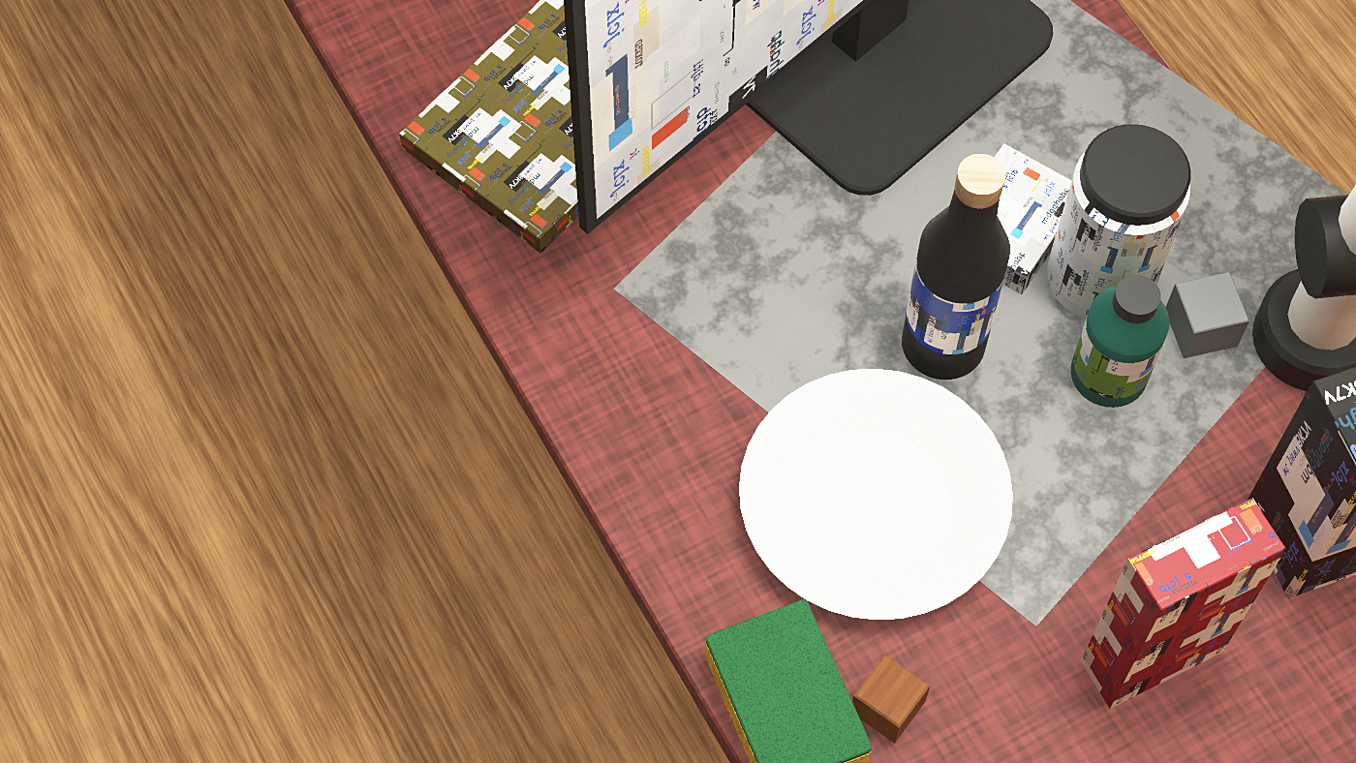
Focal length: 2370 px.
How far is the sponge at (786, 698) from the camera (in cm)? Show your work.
Real span ≈ 7.7 cm
Opposite edges: (732, 722), (840, 676)
Apparent span = √((840 - 732)² + (722 - 676)²) = 117 px
Distance = focal length · real span / apparent span = 2370 · 7.7 / 117 = 156.0 cm
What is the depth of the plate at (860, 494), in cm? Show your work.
Real span ≈ 18.6 cm
Opposite edges: (740, 494), (1012, 494)
Apparent span = 1012 - 740 = 272 px
Distance = focal length · real span / apparent span = 2370 · 18.6 / 272 = 162.1 cm
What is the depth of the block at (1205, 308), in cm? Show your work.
Real span ≈ 5.3 cm
Opposite edges: (1199, 278), (1215, 351)
Apparent span = √((1215 - 1199)² + (351 - 278)²) = 75 px
Distance = focal length · real span / apparent span = 2370 · 5.3 / 75 = 167.5 cm
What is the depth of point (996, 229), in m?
1.534
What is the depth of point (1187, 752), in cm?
156.1
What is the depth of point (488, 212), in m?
1.737
